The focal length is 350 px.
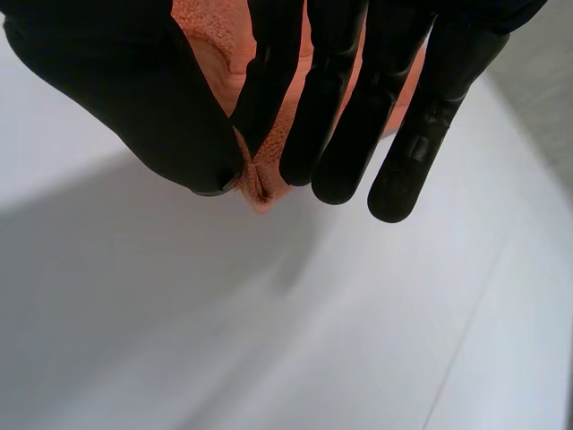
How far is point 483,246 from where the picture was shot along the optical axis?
1.054 feet

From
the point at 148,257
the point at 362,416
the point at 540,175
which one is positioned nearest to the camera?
the point at 148,257

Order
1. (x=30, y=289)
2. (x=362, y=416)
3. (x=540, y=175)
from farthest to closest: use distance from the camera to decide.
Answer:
(x=540, y=175) → (x=362, y=416) → (x=30, y=289)

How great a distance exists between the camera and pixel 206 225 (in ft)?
0.572

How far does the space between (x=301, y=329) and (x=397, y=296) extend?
8.3 cm

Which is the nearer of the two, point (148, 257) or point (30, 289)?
point (30, 289)

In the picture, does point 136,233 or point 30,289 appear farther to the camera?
point 136,233

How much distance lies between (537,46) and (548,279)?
332 mm

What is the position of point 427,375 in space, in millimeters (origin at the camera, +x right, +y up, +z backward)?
(91, -103, -221)

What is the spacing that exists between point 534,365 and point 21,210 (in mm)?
373

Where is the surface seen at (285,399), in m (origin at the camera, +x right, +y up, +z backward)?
(0.001, -0.087, -0.163)

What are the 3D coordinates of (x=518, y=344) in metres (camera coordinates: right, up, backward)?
(0.198, -0.111, -0.293)

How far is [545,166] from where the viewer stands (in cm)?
54.1

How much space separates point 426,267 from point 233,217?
6.21 inches

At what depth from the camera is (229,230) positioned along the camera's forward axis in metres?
0.180

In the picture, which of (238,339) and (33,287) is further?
(238,339)

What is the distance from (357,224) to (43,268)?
0.176 meters

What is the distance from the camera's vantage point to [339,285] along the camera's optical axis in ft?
0.682

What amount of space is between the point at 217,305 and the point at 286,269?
0.148 ft

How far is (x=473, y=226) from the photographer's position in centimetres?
32.5

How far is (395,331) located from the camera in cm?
21.9

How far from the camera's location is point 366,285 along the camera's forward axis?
0.722ft

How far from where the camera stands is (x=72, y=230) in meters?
0.140
